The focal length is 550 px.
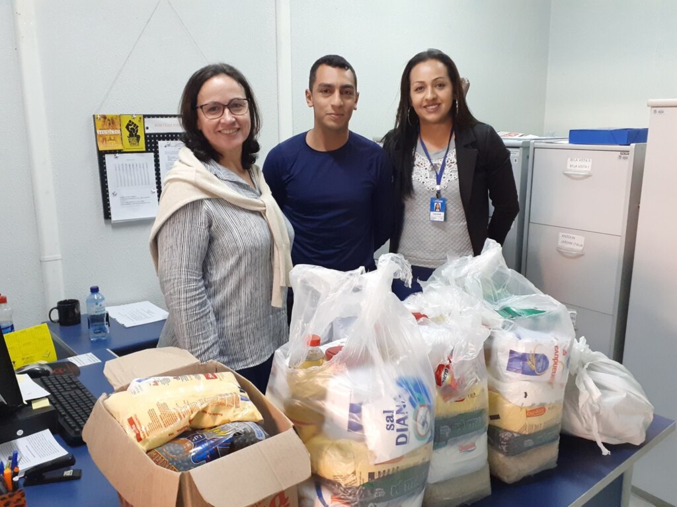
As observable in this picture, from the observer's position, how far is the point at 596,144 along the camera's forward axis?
253 cm

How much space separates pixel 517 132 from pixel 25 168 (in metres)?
3.38

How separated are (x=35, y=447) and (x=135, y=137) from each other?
64.2 inches

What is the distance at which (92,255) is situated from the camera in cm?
252

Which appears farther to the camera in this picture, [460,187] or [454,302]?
[460,187]

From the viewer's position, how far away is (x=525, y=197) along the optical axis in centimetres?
281

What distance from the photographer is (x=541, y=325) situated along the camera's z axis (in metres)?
1.11

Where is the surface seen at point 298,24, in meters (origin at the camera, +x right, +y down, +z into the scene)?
(-0.22, -1.23, 2.97)

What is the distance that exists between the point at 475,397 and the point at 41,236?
2046 mm

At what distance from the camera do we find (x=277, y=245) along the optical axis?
157 centimetres

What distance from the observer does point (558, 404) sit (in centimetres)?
109

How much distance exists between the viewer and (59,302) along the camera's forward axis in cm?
237

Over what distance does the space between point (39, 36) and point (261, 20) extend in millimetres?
1054

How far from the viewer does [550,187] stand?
2701 mm

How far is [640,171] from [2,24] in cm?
272

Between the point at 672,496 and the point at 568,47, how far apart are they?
3191 millimetres

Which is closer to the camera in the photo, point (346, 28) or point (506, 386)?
point (506, 386)

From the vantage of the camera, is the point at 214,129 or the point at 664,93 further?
the point at 664,93

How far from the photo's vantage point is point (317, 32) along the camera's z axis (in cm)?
304

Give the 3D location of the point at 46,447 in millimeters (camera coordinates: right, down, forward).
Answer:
(-655, 437, 1238)

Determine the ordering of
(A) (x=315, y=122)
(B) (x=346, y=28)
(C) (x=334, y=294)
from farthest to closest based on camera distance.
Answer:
(B) (x=346, y=28) → (A) (x=315, y=122) → (C) (x=334, y=294)

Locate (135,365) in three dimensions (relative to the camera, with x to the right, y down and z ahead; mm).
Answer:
(-387, 213, 1050)

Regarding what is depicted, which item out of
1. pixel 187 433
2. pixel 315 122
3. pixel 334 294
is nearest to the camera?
pixel 187 433
